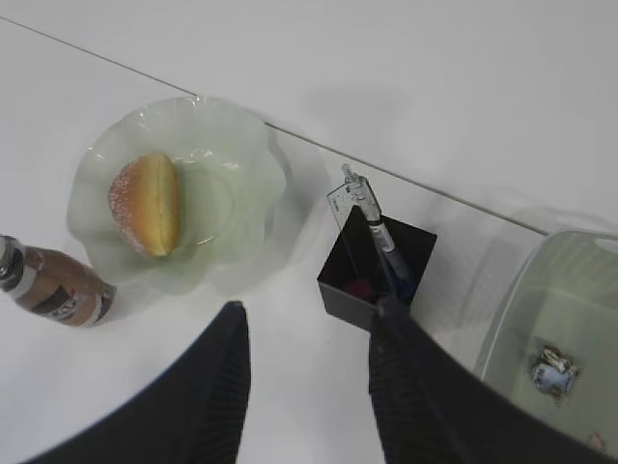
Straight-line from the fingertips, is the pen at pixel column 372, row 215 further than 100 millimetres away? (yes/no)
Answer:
yes
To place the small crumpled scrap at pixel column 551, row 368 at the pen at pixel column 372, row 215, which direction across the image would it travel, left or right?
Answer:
left
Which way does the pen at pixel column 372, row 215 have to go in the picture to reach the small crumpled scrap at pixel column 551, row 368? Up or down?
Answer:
down
